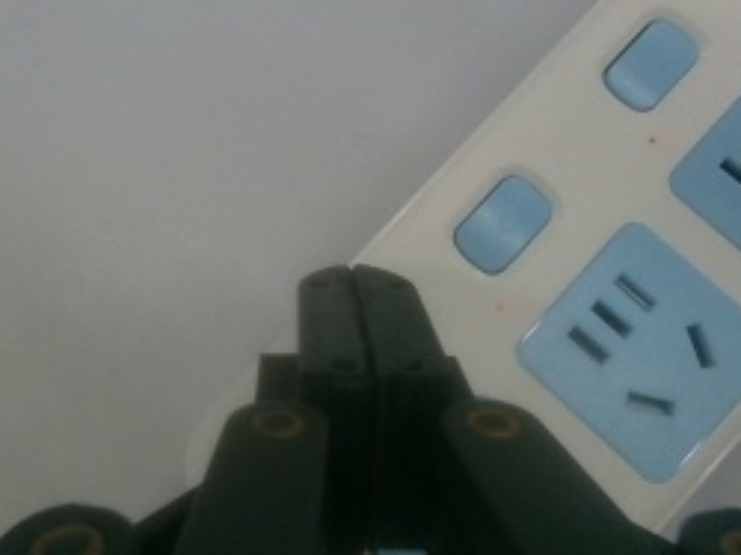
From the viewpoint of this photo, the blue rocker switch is 11.9 cm away.
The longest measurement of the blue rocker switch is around 1.8 cm.
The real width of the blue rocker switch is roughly 1.1 cm.
